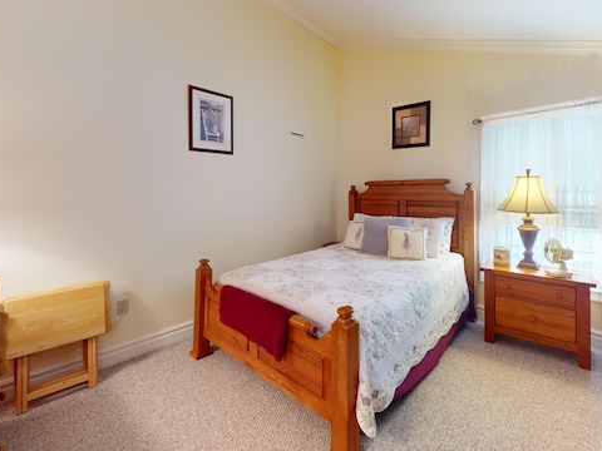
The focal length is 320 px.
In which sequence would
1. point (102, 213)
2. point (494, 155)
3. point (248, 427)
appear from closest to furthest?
point (248, 427) < point (102, 213) < point (494, 155)

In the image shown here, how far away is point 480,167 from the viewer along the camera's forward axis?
2.82 meters

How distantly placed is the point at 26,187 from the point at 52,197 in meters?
0.13

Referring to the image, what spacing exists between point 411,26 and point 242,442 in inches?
137

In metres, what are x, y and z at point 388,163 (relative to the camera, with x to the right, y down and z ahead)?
(1.00, -0.70, 3.53)

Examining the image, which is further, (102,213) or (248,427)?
(102,213)

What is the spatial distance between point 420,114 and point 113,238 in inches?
117

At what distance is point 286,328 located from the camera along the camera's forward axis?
5.58 ft

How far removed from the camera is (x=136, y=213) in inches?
95.4

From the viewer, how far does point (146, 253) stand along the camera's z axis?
2.48m

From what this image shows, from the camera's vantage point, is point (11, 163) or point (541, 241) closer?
point (11, 163)

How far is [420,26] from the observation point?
2.85m

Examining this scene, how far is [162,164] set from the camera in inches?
99.6

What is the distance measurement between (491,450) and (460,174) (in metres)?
2.29

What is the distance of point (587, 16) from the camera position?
6.49 feet

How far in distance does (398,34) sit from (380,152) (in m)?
1.18

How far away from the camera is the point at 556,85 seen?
7.95 ft

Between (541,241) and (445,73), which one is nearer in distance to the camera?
(541,241)

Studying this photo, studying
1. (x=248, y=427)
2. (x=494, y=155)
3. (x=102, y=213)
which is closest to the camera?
(x=248, y=427)

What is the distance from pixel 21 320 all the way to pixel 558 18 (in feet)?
12.8

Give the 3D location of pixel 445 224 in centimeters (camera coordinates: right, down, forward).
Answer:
(135, 0, 285)

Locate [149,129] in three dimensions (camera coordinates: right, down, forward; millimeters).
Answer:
(-1109, -712, 2454)

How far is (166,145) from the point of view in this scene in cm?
255
